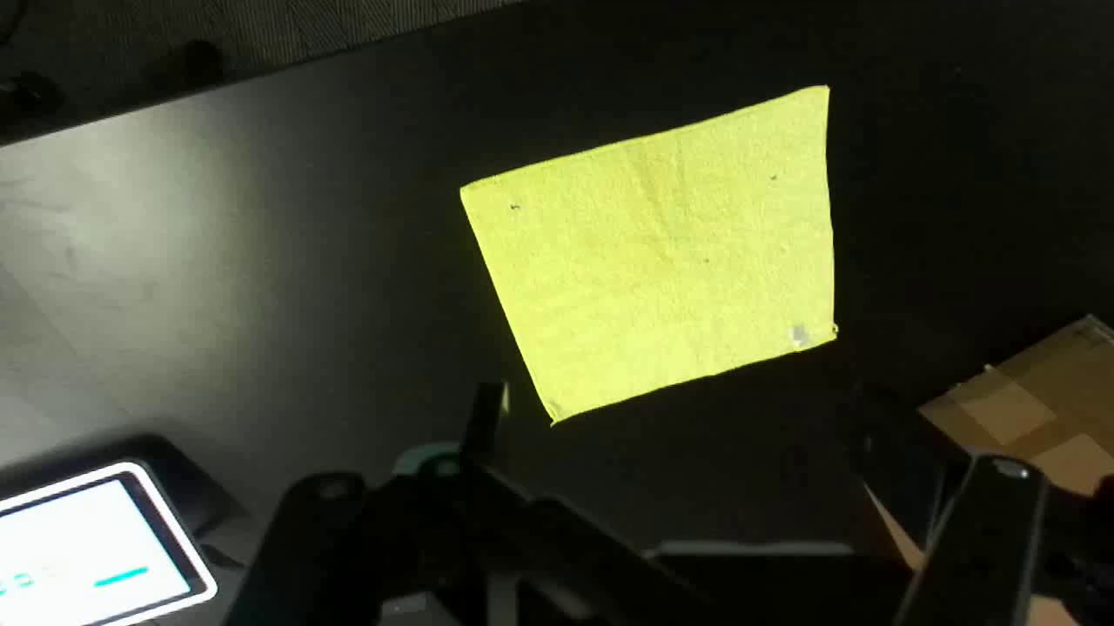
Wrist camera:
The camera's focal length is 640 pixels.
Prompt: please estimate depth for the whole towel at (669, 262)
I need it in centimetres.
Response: 63.8 cm

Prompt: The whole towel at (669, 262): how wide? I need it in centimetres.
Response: 33.7 cm

